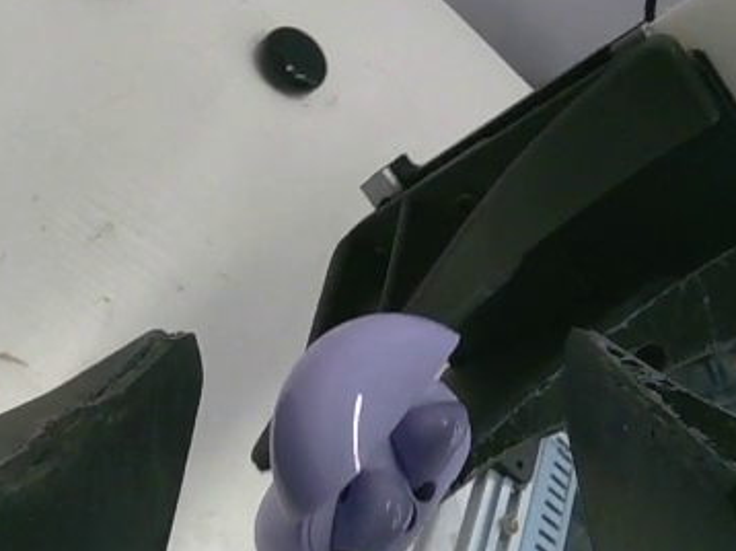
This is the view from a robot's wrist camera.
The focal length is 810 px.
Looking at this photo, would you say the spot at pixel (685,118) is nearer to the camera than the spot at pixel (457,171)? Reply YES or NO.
YES.

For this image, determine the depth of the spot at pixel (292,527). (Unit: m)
0.137

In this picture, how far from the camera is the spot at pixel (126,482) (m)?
0.112

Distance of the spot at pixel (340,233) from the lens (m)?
0.532

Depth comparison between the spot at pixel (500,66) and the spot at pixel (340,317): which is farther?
spot at pixel (500,66)

